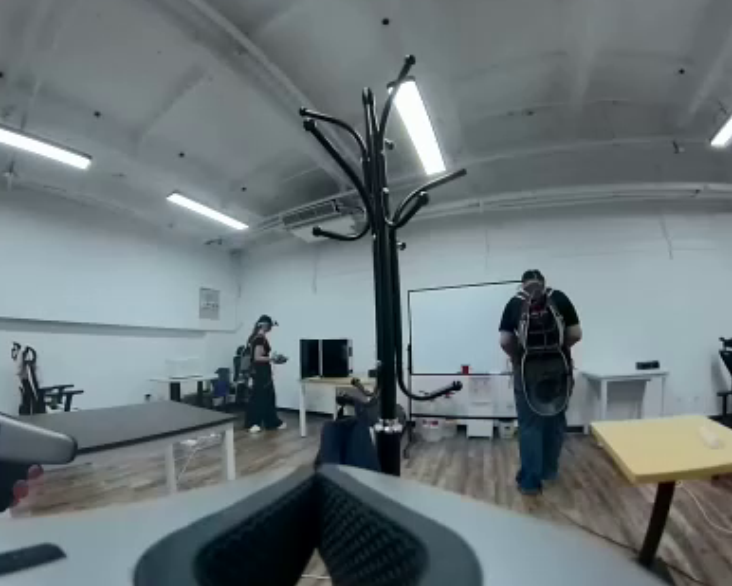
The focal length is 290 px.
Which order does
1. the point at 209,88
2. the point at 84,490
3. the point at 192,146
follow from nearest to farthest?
the point at 84,490, the point at 209,88, the point at 192,146

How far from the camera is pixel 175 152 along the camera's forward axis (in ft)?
9.490

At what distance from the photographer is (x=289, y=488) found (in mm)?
79

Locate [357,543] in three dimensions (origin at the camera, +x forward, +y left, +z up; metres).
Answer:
(0.070, 0.000, -0.077)

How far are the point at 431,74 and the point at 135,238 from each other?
4317mm

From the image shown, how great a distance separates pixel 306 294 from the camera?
15.026 ft

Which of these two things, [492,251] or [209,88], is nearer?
[209,88]

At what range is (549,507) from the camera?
1.545m

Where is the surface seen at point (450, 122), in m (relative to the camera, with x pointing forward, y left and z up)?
(2.989, -0.963, 1.874)

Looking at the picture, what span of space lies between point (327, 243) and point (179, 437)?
380.3cm

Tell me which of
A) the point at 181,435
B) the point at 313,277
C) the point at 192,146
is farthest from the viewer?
the point at 313,277

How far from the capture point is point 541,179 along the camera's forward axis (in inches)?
128.54

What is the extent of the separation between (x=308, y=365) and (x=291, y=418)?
1.397 metres

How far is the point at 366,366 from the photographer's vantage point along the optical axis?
395.0cm

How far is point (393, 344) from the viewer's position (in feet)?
1.716

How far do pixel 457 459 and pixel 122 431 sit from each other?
2792 millimetres

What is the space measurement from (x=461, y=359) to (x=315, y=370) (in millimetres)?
1693

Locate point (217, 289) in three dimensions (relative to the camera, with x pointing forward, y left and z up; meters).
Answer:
(4.752, 2.682, 0.117)

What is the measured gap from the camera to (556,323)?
187.5 centimetres

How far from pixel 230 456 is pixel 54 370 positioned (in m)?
3.082

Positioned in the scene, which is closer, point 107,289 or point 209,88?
point 209,88

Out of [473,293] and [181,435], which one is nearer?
[181,435]

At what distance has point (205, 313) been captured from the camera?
4.457 metres
